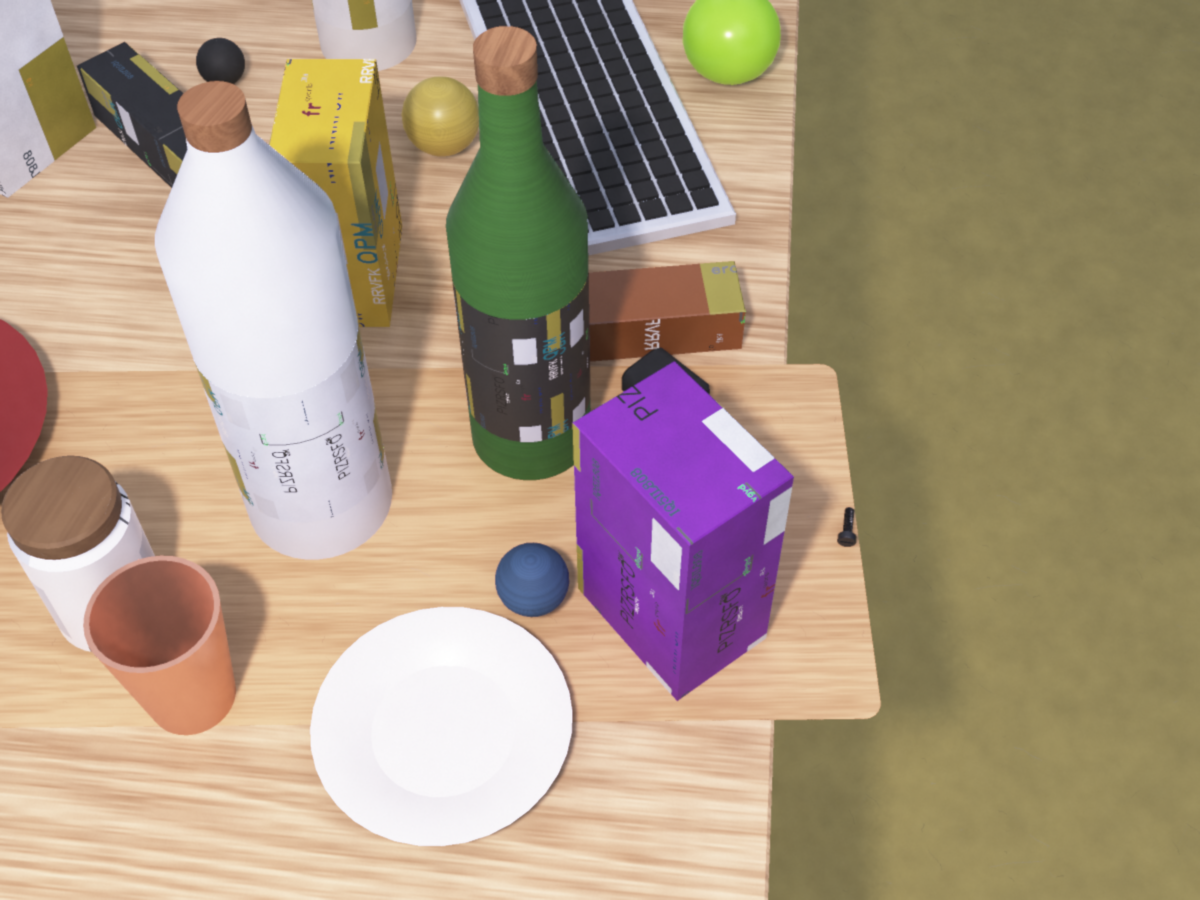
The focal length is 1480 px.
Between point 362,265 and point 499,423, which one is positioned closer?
point 499,423

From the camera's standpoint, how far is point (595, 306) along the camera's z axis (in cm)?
95.3

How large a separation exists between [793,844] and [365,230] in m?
0.971

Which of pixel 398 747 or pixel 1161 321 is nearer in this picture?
pixel 398 747

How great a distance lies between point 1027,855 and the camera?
1.614 meters

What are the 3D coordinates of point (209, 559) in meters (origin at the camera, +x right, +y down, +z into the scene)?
(-0.233, 0.065, 0.886)

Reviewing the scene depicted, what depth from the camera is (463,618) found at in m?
0.845

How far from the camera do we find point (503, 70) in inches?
27.26

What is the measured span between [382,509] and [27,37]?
17.00 inches

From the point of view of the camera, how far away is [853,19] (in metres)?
2.470

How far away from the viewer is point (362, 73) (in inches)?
36.34

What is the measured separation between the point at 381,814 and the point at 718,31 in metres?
0.621

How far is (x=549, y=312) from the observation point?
0.800 m

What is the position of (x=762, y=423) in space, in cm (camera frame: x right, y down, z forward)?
(10.4, -1.7, 94.5)

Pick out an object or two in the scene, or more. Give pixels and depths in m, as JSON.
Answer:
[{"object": "jar", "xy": [71, 534], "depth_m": 0.762}, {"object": "ball", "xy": [220, 61], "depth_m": 1.113}]

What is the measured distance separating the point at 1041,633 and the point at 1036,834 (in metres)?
0.256

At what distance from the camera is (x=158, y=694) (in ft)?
2.505

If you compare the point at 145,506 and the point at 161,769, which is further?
the point at 145,506
